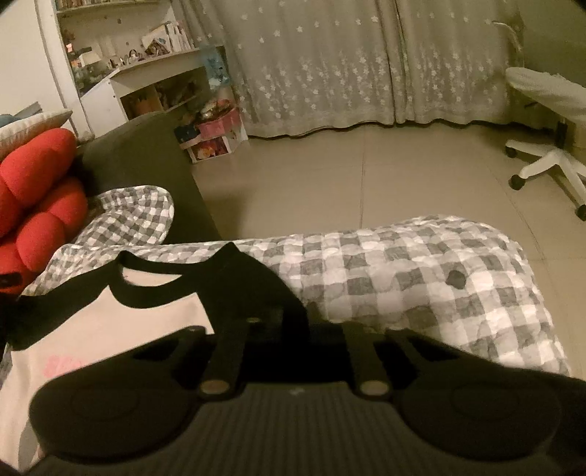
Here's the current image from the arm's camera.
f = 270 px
Estimate how far from the lens the T-shirt at (106, 322) is. [m]
0.204
Distance from camera to the surface at (226, 55) minus distance to the surface at (445, 308): what is it? [m]
1.187
What is the distance between the camera and the checked quilt at (421, 271)? [m]
0.176
